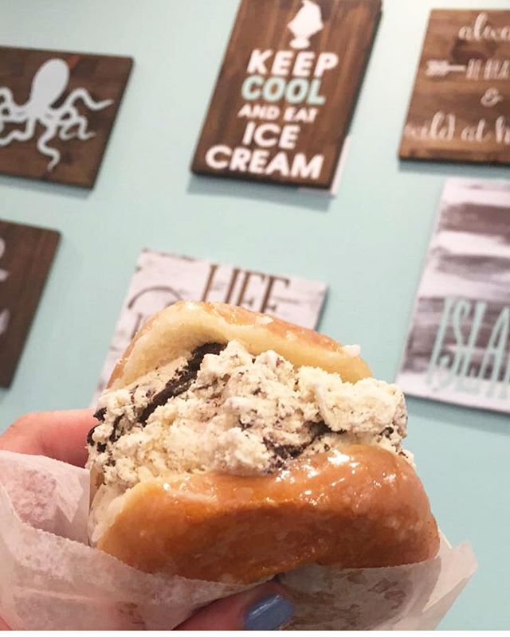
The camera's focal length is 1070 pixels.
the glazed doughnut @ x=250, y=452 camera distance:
11 inches
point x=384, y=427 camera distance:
12 inches
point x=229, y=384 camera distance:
12 inches
